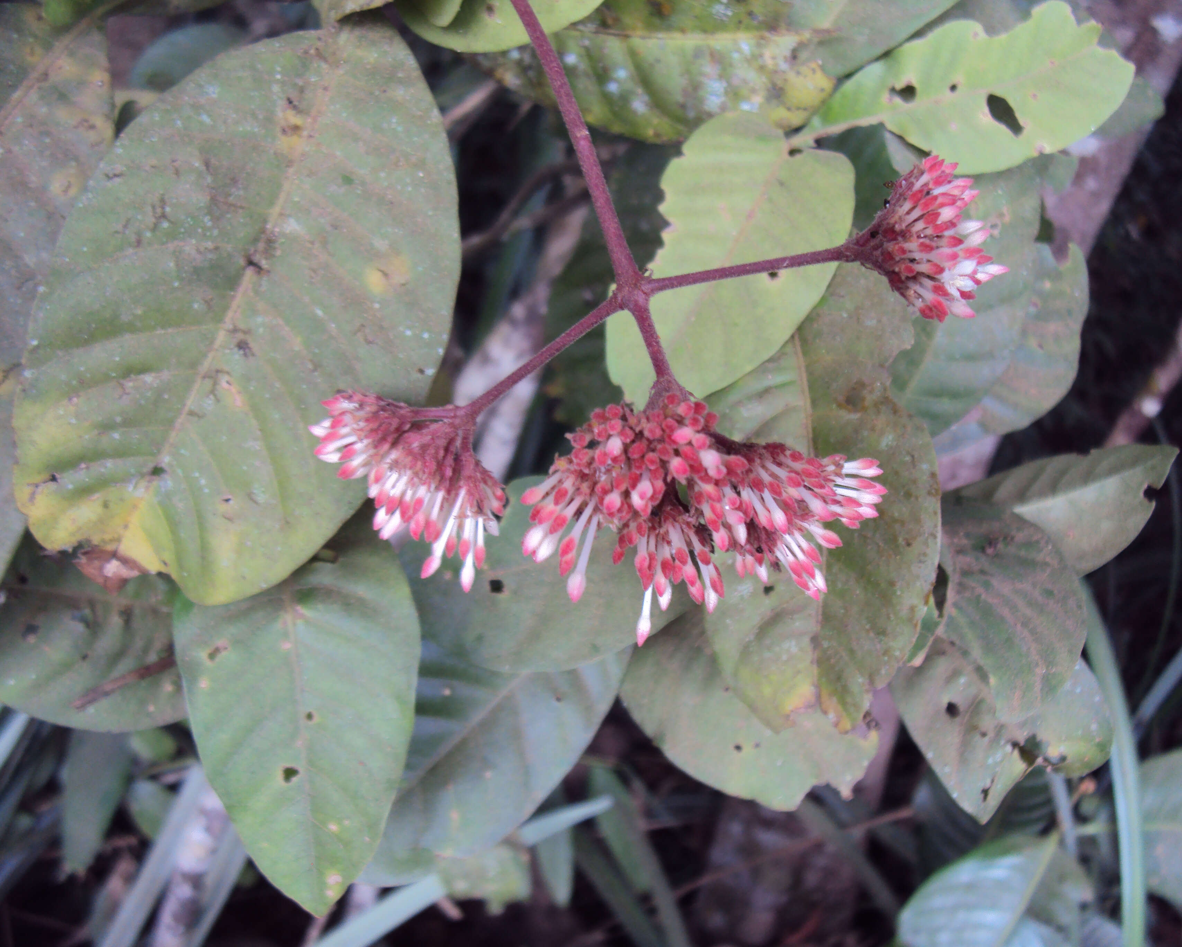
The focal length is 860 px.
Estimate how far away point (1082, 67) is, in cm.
18.8
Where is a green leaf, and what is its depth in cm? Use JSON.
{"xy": [238, 310], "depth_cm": 17.4}
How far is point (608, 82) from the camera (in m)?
0.203
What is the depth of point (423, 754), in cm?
22.8
